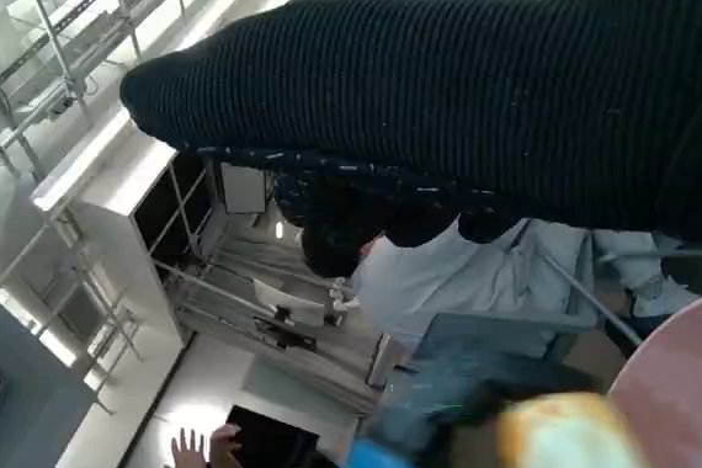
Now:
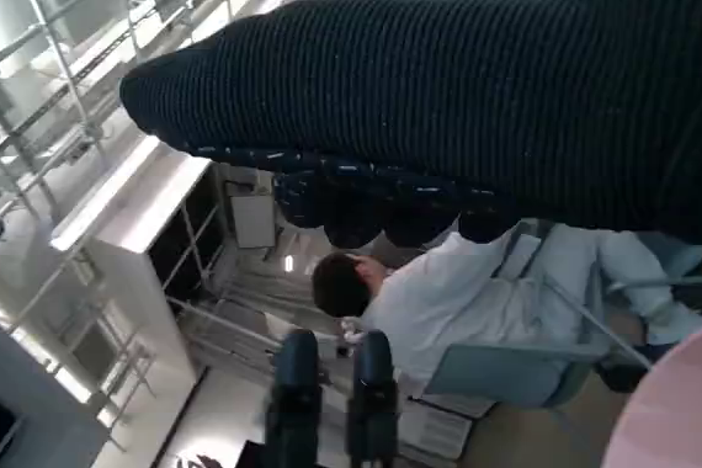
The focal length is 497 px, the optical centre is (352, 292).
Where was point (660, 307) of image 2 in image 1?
[649, 280]
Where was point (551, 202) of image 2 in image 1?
on the gripper
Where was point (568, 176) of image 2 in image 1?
on the gripper
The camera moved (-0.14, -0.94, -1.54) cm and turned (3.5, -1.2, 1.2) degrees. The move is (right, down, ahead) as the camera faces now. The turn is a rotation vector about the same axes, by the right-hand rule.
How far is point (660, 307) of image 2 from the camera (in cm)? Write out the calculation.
Match in image 1: (649, 280)
Lens distortion: small
Without the rotation = (649, 280) rotated by (-3.5, 1.2, -1.2) degrees = (663, 304)
Shift in x = 663 - 660 = 3 px, too small to triangulate
Depth by eye ≈ 119.4 cm
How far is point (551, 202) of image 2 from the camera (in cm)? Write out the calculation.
Match in image 1: it moves with the camera, so can't triangulate
Depth by eye ≈ 8.6 cm
